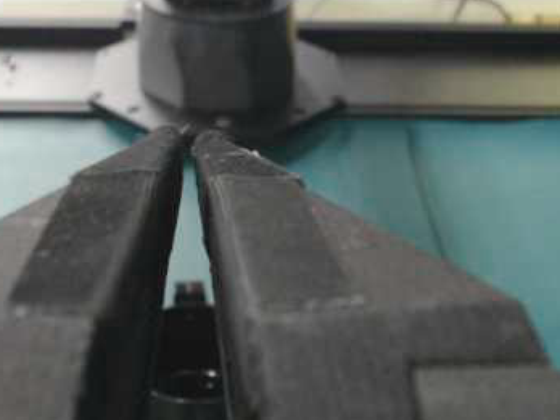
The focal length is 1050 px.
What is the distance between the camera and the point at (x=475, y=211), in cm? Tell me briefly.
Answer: The z-distance from the camera to the point at (x=475, y=211) is 60.8 cm.
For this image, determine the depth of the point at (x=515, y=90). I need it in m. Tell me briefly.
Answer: Along the camera's viewing axis, the point at (x=515, y=90) is 0.745 m out.
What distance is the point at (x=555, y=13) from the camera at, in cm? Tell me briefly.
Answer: Seen from the camera, the point at (x=555, y=13) lies at a depth of 105.0 cm.
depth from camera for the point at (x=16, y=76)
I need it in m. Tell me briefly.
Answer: The point at (x=16, y=76) is at a depth of 0.768 m.
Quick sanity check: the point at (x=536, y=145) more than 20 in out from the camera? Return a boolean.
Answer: True
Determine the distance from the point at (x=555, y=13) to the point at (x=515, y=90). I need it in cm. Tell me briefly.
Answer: The distance separating the point at (x=555, y=13) and the point at (x=515, y=90) is roughly 34.3 cm.
